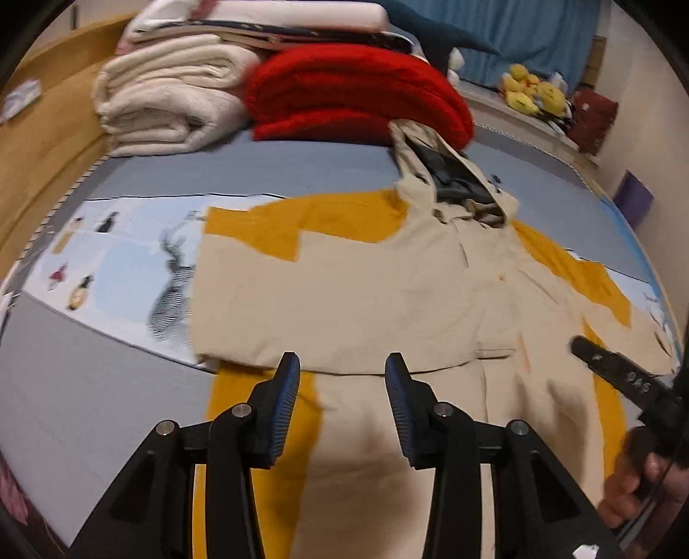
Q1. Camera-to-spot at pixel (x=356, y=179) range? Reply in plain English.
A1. The depth is 19.1 inches.

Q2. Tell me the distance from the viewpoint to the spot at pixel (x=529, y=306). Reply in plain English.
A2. The camera is 12.8 inches from the spot at pixel (x=529, y=306).

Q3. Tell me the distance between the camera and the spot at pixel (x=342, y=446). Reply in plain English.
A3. Roughly 8.5 inches from the viewpoint.

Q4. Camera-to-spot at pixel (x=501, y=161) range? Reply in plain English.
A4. About 25.4 inches from the camera.

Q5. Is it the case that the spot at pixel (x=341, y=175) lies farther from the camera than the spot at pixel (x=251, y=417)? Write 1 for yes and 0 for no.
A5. 1

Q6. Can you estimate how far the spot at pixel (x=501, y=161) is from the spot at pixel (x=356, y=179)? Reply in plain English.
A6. About 20.6 inches, straight-line.

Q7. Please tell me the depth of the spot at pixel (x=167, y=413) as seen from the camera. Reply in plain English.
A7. The depth is 8.8 inches.

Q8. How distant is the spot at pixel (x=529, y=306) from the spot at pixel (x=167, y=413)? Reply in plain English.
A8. 19.4 inches or so.

